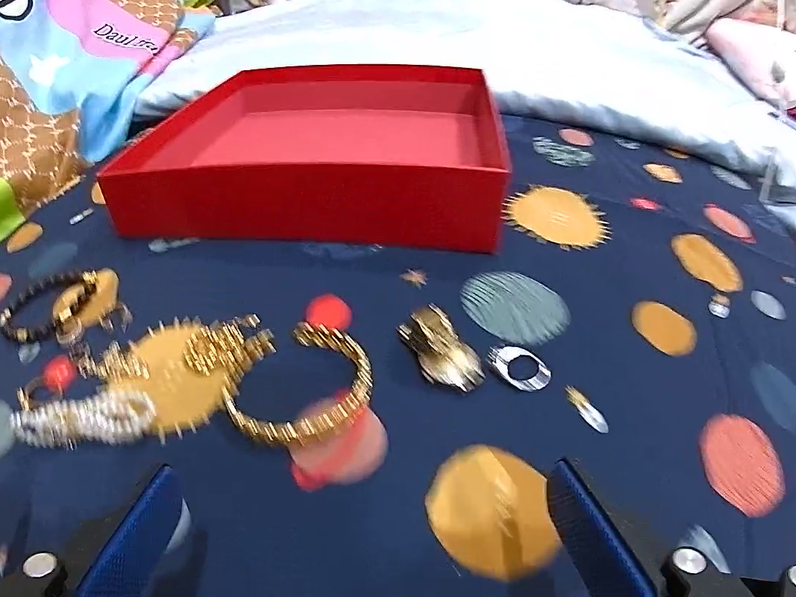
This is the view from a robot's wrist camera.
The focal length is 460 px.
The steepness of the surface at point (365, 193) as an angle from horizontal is 89°.
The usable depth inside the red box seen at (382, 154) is 48mm.
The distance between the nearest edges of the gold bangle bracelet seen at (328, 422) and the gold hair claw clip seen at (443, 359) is 16mm.
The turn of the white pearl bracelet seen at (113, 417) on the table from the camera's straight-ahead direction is 77°.
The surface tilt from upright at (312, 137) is 90°.
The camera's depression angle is 42°.
